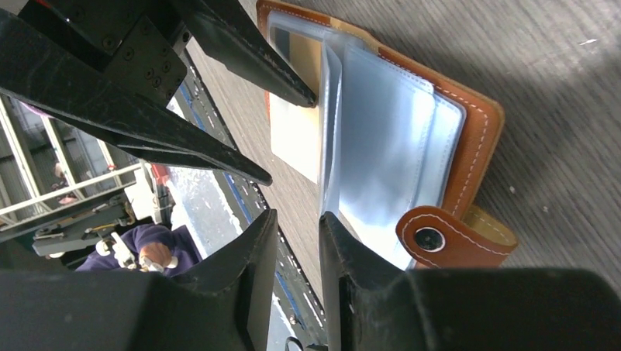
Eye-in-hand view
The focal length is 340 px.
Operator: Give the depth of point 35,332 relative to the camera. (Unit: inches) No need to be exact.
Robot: The camera is 1 inch from point 35,332.
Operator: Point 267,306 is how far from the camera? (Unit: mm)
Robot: Point 267,306 sits about 107 millimeters away.
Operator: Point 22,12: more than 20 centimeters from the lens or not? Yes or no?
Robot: No.
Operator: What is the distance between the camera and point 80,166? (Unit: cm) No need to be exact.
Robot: 354 centimeters.
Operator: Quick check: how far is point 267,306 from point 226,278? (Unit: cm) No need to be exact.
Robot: About 4 centimeters, straight-line.
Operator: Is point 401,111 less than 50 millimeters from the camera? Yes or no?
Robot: No.
